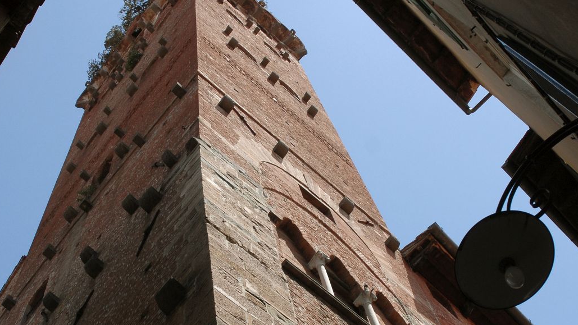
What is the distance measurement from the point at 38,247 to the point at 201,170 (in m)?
8.04

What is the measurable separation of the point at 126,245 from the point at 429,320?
427 cm

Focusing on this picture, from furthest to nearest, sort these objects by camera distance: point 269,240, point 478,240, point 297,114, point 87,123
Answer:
point 87,123 → point 297,114 → point 269,240 → point 478,240

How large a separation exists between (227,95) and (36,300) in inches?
164

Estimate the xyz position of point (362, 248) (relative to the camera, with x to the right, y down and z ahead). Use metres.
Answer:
(1.02, 1.20, 10.87)

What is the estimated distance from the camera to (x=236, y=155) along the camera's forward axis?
950 cm

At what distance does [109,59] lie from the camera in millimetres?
22547

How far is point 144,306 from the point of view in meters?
6.77

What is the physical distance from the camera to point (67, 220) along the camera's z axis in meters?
13.4

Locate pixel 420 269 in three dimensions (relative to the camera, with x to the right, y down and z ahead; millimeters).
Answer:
(2404, 1963, 14350)

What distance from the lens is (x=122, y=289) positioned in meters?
7.68

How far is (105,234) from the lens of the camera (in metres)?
9.97

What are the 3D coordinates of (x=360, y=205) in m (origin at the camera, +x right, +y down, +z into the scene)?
(1.20, 0.71, 13.00)

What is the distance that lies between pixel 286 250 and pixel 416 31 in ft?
18.9

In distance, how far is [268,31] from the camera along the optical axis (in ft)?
74.2

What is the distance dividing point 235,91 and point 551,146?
8.71 m

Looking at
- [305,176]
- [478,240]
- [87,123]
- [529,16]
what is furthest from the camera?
[87,123]

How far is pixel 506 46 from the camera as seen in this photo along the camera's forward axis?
648cm

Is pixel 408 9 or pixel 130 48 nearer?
pixel 408 9

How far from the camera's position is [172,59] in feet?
48.5

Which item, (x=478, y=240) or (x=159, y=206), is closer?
(x=478, y=240)

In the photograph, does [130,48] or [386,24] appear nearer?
[386,24]

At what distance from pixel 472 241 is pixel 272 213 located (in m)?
4.67
